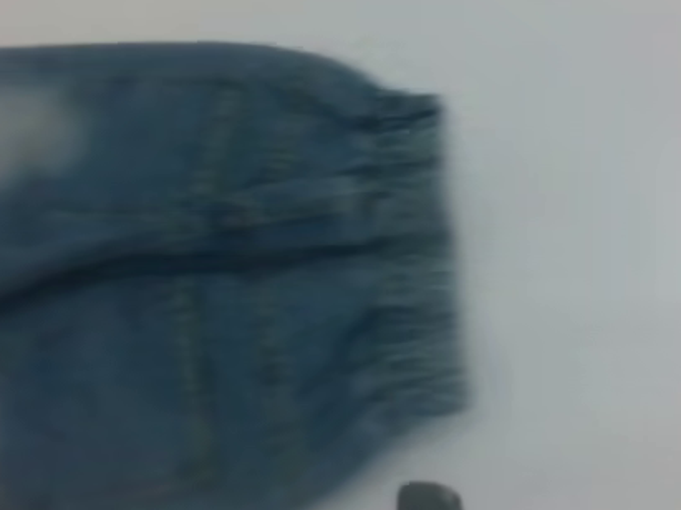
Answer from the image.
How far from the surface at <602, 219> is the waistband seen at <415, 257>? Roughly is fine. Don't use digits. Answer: ten centimetres
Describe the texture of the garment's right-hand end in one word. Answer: Gathered
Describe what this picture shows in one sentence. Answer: A blurry view of a blue denim-like garment with a gathered end lying on a plain whitish surface, with a small dark tip at the bottom edge.
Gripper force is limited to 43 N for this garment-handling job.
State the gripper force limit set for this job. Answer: The gripper force limit is 43 N.
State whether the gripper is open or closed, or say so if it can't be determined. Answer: It can't be determined, because only one dark tip shows at the bottom edge.
